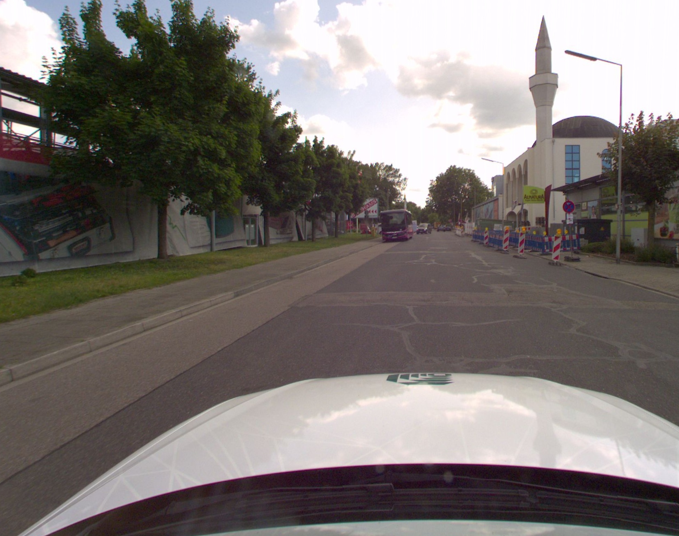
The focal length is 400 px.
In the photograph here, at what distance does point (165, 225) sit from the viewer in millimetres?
16348

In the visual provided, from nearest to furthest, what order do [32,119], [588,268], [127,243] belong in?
[588,268], [32,119], [127,243]

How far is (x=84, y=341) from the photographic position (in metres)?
6.34

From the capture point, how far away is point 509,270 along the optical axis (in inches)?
507

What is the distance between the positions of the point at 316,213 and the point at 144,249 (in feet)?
53.5

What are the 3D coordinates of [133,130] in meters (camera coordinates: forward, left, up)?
(13.47, 6.28, 4.33)

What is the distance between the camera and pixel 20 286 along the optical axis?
1059cm

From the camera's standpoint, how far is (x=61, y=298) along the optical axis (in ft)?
30.1

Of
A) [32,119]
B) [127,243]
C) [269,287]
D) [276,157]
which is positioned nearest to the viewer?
[269,287]

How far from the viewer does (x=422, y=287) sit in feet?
31.8

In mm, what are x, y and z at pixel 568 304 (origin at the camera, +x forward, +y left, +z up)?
(7127, -4439, -734)

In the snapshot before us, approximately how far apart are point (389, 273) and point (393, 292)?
11.6 ft

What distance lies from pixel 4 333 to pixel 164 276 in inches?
205

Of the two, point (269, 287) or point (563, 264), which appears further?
point (563, 264)

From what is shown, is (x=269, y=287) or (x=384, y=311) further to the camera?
(x=269, y=287)

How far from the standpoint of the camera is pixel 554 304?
7.27 m

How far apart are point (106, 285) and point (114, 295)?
0.92m

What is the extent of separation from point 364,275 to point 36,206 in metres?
10.2

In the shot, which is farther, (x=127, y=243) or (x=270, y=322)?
(x=127, y=243)

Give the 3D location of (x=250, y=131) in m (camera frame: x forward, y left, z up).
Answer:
(14.95, 3.13, 4.99)

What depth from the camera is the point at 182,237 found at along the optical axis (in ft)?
66.5

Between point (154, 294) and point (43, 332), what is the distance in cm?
312

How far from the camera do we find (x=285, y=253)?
20888 mm
